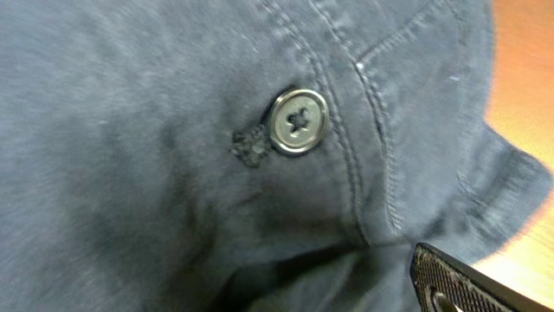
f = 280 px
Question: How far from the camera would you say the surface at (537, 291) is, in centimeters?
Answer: ~41.4cm

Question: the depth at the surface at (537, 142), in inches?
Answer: ~13.6in

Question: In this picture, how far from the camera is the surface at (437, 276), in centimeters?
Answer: ~8.0cm

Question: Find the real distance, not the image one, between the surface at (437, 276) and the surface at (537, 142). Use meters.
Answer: ~0.389m

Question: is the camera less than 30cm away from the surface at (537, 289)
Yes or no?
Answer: no

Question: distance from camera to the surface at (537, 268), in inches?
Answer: ~16.5in

